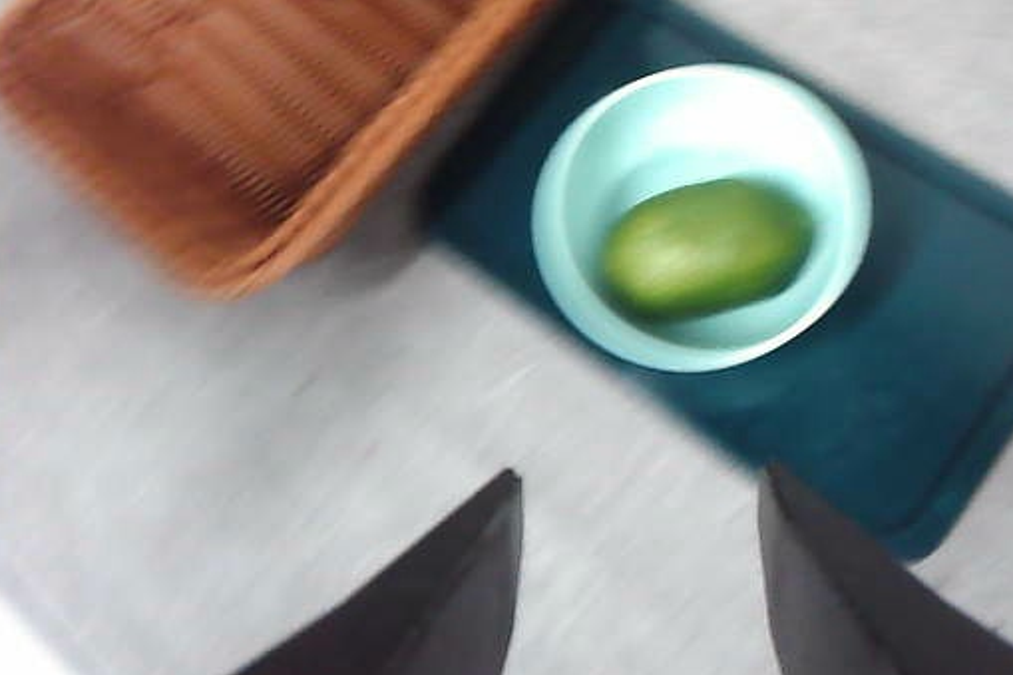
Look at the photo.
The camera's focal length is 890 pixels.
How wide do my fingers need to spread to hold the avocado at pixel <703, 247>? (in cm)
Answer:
About 5.0 centimeters.
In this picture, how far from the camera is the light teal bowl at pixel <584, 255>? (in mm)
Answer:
About 360 millimeters.
